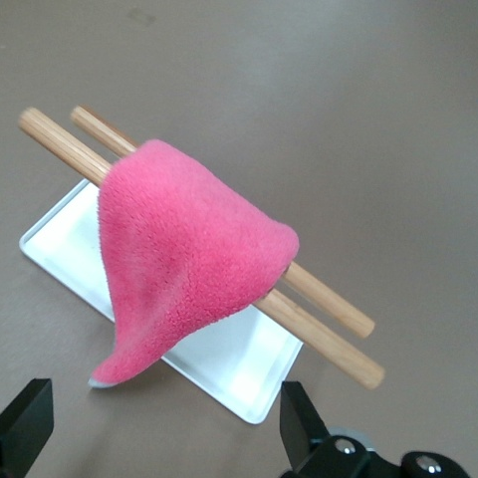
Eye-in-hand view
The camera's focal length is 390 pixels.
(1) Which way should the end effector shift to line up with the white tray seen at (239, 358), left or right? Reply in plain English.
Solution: The white tray lies to the gripper's right.
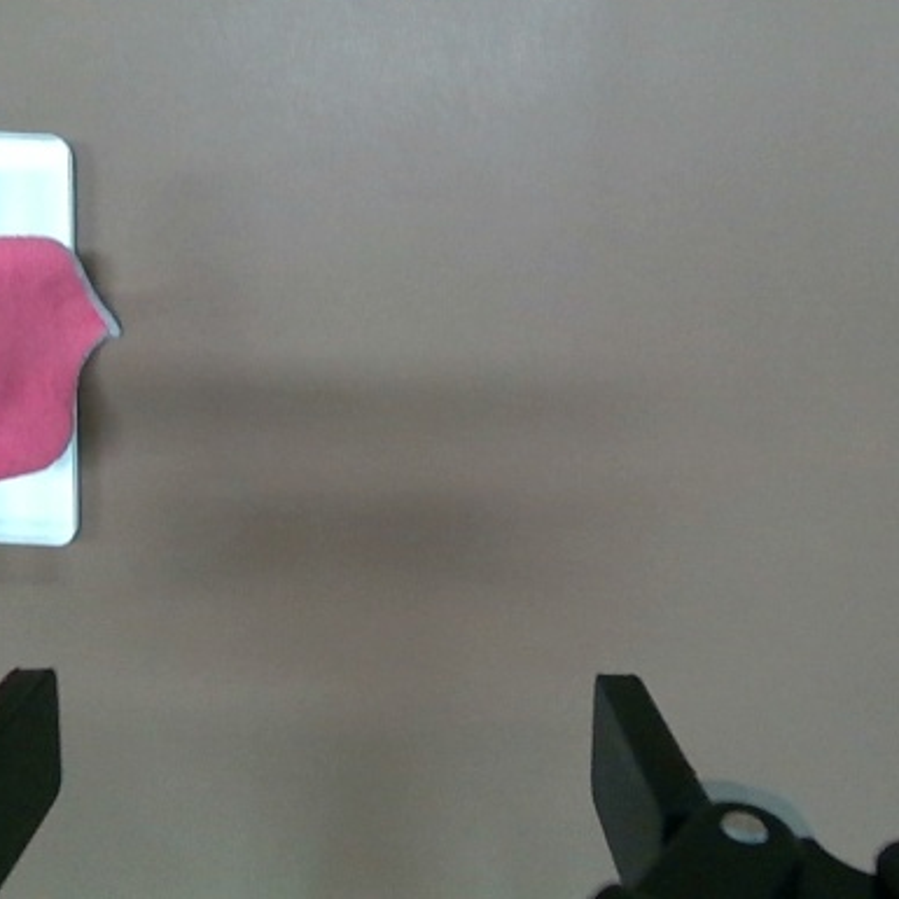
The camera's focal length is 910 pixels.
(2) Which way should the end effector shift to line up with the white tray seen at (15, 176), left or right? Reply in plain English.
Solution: The white tray lies to the gripper's left.
